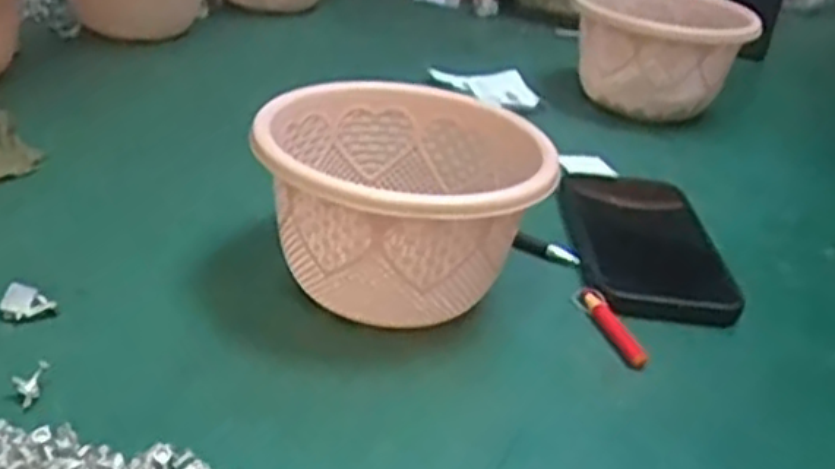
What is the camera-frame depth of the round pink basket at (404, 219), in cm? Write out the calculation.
Edges: (252, 152), (557, 152)
Physical span across the view ≈ 15.5 cm
Apparent span = 557 − 252 = 305 px
Focal length ≈ 920 px
Depth = focal length × physical span ÷ apparent span = 920 × 15.5 ÷ 305 = 46.8 cm
